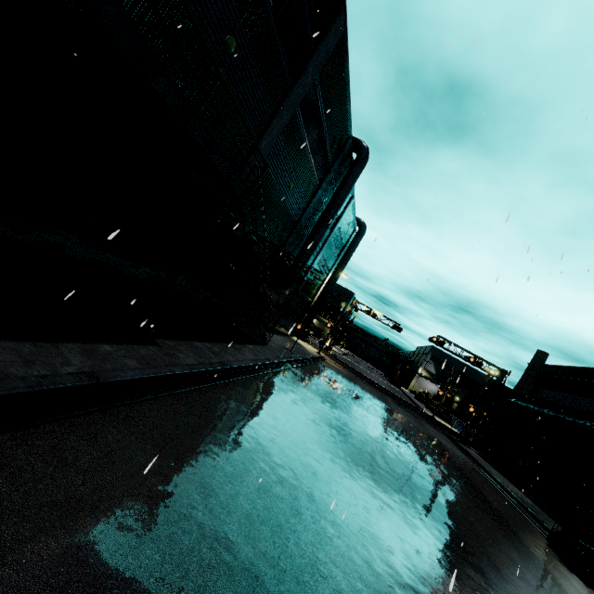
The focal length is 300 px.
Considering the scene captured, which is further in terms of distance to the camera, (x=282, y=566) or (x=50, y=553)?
(x=282, y=566)

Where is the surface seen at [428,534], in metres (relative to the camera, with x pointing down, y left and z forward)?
(5.82, -3.22, 7.29)

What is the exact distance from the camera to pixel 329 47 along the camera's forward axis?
518 inches

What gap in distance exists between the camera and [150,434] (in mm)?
4957

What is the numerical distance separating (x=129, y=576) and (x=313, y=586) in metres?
2.42

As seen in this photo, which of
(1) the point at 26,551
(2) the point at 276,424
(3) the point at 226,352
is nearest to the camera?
(1) the point at 26,551

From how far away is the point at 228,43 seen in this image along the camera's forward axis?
29.3ft

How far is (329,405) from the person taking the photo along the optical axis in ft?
46.8

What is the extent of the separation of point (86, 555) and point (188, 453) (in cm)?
226

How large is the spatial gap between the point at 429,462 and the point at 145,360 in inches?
571

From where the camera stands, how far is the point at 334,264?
3544cm

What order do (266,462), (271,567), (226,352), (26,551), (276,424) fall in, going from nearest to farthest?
(26,551) → (271,567) → (266,462) → (276,424) → (226,352)

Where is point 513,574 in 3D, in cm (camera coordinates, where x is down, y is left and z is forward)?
(739, -578, 792)

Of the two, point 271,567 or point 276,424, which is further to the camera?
point 276,424

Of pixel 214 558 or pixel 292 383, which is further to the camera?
pixel 292 383

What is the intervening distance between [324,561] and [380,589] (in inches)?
40.1

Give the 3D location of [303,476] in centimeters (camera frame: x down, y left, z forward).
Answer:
(393, -13, 649)

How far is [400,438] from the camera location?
1638cm

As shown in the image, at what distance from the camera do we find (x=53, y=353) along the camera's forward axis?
508cm

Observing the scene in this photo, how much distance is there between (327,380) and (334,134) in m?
16.3

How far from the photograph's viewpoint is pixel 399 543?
6.15 metres

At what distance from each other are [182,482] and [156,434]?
1.05m

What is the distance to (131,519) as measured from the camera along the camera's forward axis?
3.40 m
